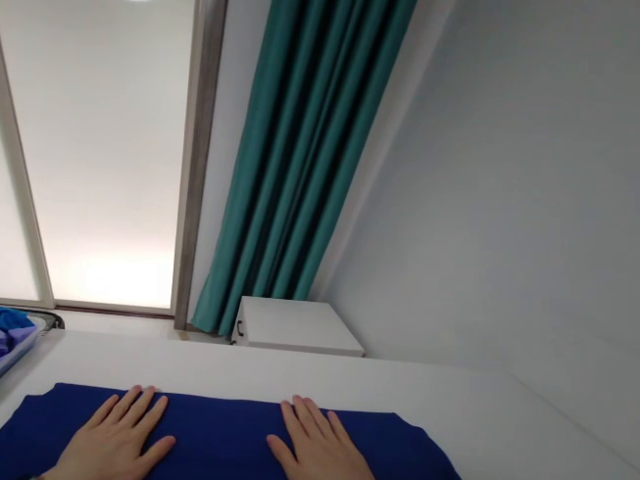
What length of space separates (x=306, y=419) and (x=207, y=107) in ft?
4.254

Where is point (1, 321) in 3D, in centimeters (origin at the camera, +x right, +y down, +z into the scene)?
(-54.2, 17.9, 37.3)

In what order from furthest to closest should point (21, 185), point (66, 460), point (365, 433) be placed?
point (21, 185) → point (365, 433) → point (66, 460)

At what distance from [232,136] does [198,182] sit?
26.4 centimetres

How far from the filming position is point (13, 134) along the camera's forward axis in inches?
41.21

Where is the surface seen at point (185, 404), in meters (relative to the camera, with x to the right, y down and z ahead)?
(-0.177, 0.311, 0.368)

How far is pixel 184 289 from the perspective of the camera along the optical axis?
1.494 meters

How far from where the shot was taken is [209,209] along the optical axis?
4.253 ft

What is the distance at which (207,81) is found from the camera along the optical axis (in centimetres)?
113.7

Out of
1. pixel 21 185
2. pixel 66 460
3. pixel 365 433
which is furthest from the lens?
pixel 21 185

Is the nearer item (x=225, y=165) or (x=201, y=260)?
(x=225, y=165)

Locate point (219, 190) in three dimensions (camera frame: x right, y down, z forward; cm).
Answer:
(-38.7, -26.9, 122.9)

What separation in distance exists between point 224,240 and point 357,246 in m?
0.593

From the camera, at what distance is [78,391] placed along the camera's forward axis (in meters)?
0.319

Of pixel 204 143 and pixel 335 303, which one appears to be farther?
pixel 335 303

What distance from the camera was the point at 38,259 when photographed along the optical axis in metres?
1.356

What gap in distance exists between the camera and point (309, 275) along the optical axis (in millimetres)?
1472

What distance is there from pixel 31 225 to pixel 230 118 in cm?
122.5

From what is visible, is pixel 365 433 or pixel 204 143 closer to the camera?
pixel 365 433

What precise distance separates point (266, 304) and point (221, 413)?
96.6 centimetres

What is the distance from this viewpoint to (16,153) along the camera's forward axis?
3.535ft

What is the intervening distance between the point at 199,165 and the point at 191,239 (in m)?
0.413

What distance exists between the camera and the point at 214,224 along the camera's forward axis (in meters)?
1.305
